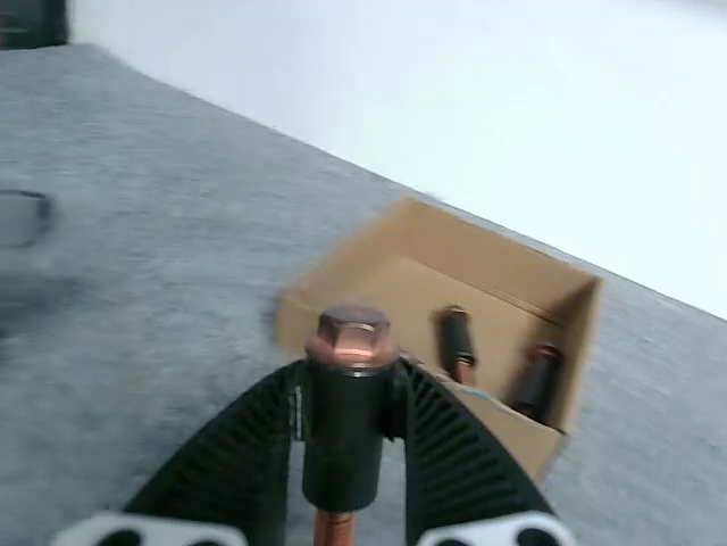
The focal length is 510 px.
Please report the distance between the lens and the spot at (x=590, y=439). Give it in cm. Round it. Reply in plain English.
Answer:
Relative to the camera, the spot at (x=590, y=439) sits at a depth of 28 cm.
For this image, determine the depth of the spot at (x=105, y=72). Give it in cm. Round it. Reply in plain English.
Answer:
In this image, the depth of the spot at (x=105, y=72) is roughly 60 cm.
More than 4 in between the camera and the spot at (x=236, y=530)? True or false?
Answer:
false
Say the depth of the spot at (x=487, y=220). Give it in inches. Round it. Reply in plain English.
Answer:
Measured from the camera, the spot at (x=487, y=220) is 19 in away.
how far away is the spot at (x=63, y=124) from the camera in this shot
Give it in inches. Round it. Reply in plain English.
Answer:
The spot at (x=63, y=124) appears at a camera distance of 18 in.
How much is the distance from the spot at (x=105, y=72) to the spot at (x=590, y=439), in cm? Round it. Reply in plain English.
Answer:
The direct distance between the spot at (x=105, y=72) and the spot at (x=590, y=439) works out to 63 cm.
